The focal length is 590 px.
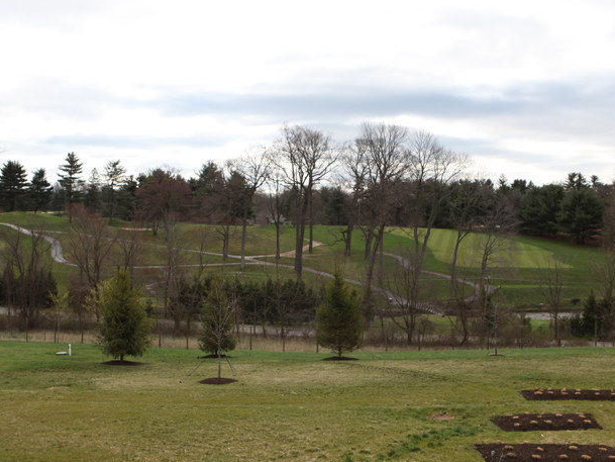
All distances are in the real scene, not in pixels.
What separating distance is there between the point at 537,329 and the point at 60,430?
39174 mm

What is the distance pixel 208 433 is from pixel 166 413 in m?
2.66

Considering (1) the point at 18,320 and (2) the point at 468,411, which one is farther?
(1) the point at 18,320

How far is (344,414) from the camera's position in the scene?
17.4m

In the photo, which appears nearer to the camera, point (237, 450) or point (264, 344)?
point (237, 450)

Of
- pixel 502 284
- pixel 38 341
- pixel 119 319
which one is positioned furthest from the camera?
pixel 502 284

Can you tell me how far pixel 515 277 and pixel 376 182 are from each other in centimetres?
1881

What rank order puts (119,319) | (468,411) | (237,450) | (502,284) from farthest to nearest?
(502,284)
(119,319)
(468,411)
(237,450)

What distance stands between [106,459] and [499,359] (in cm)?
2127

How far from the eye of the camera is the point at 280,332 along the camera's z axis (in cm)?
4664

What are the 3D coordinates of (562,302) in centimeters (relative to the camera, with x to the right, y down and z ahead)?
(2420, 680, 5660)

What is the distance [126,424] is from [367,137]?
46.5 metres

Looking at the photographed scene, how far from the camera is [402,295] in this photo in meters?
52.0

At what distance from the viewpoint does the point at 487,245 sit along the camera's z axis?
54.7 metres

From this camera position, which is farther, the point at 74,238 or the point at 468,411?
the point at 74,238

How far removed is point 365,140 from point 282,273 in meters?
16.2

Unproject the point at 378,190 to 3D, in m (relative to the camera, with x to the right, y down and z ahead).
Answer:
(6.88, -3.93, 57.78)

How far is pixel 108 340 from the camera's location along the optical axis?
95.4 feet

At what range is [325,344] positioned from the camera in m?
32.1

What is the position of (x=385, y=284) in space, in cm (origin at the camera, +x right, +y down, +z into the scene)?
(796, 550, 6086)

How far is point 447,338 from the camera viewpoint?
143 feet

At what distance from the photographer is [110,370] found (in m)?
27.3

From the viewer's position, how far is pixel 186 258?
65.1 m
